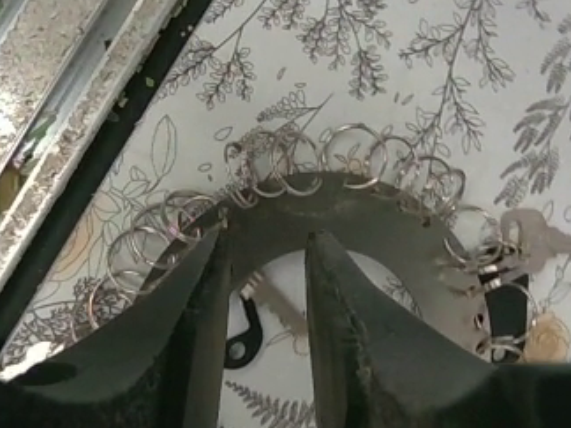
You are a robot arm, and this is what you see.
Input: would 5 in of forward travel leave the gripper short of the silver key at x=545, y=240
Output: No
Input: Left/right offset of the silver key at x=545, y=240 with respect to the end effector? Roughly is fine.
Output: Right 4 in
